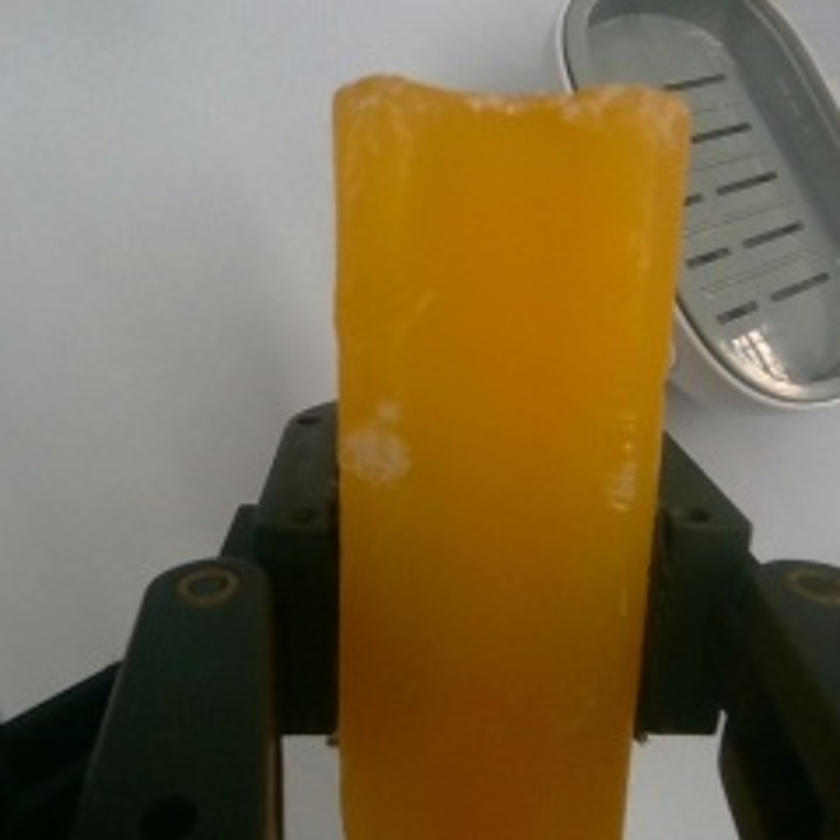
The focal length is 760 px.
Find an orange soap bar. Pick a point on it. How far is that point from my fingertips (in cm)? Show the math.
Where the fingertips would meet: at (461, 463), depth ≈ 11.2 cm
Orange soap bar: at (509, 211), depth ≈ 6.7 cm
Forward = object depth − fingertip depth = 6.7 − 11.2 = -4.5 cm
Right of the fingertips ≈ 0.1 cm
Down from the fingertips ≈ -2.5 cm
Total distance = √(forward² + right² + down²) = √((-4.5)² + 0.1² + (-2.5)²) = 5.1 cm
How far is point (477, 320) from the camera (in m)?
0.069
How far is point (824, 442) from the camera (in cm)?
23.6
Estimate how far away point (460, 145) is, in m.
0.066
